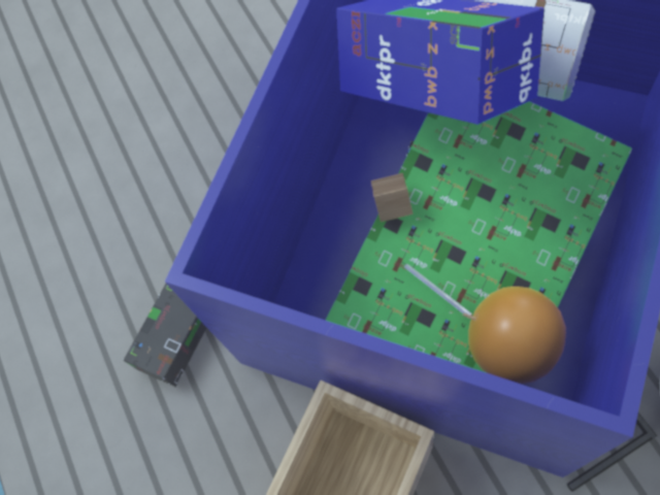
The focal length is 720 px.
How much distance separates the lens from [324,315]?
68.6 centimetres

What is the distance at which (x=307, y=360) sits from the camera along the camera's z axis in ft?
1.79

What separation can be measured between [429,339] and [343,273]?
0.13m

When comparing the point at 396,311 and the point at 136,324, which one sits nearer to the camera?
the point at 396,311

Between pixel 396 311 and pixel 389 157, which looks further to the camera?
pixel 389 157

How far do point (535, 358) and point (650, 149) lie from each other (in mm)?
218

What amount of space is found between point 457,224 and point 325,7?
210 mm

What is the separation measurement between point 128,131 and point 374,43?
379 mm

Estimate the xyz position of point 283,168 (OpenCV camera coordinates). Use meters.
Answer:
(-0.040, -0.067, 0.611)

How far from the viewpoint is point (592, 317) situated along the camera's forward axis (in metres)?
0.66

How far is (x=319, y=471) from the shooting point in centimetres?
63.0

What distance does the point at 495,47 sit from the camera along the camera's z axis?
1.533 feet

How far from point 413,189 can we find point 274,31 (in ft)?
1.06

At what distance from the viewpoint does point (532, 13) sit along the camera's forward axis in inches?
19.07

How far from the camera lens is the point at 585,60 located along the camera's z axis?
72.4cm

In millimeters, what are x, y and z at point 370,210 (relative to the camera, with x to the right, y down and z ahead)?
(41, -37, 723)

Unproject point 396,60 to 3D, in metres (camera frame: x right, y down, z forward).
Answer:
(0.047, -0.132, 0.511)

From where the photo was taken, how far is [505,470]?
616 mm

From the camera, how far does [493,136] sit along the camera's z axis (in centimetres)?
61.7

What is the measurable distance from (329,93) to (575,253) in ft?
0.86
